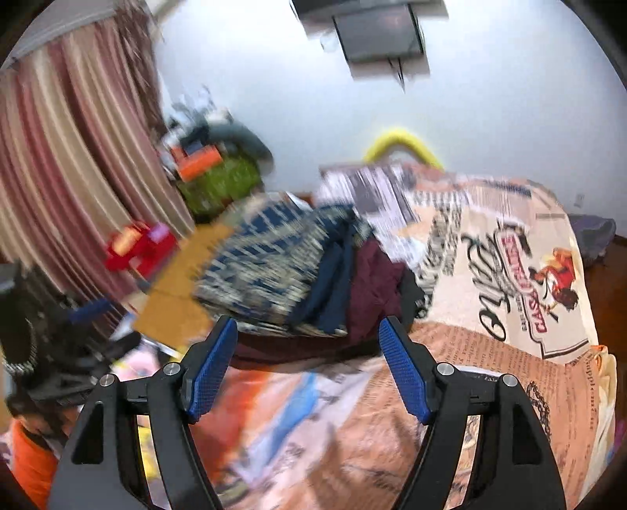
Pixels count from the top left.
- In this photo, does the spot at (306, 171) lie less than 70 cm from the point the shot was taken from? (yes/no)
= no
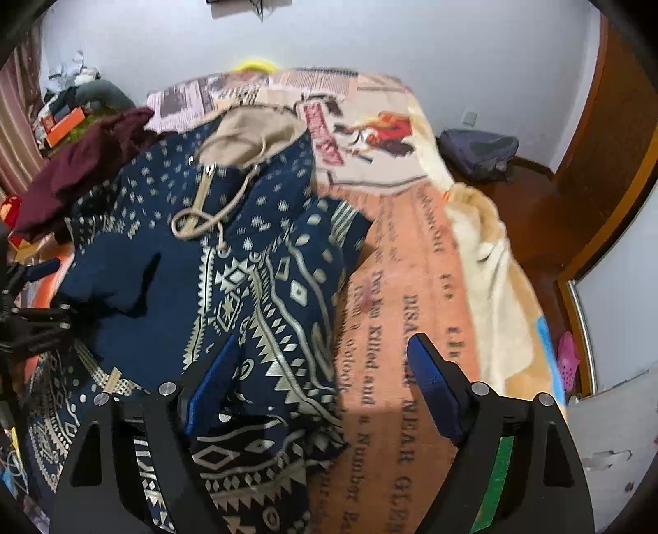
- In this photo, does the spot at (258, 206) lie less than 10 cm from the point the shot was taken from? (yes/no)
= no
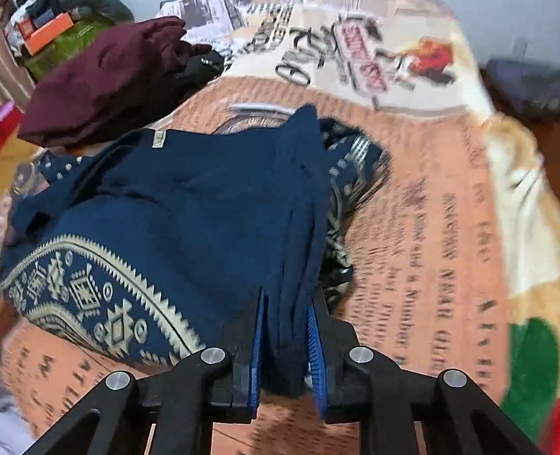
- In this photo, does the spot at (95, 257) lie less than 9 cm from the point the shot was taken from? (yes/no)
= no
